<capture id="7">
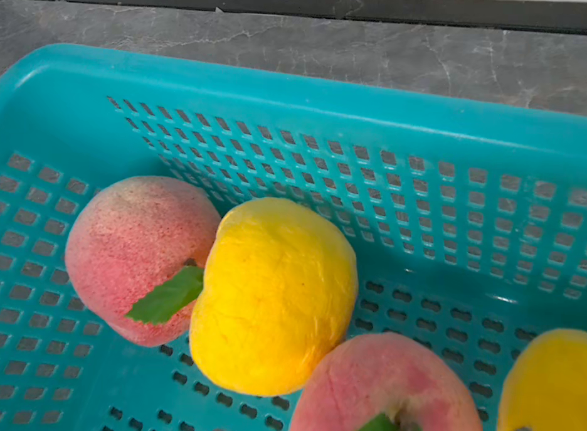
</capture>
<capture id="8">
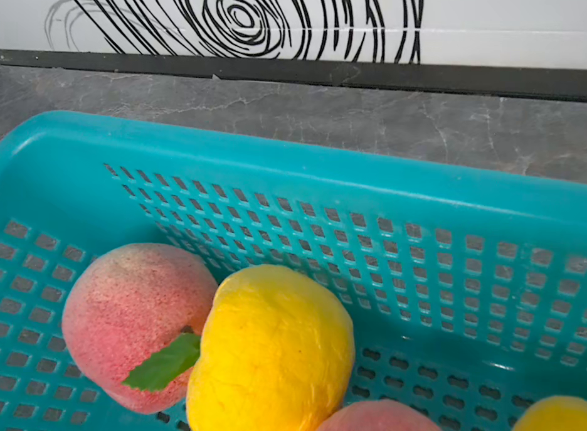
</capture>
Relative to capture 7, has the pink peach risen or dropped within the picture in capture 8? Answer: dropped
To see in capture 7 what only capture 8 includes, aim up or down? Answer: up
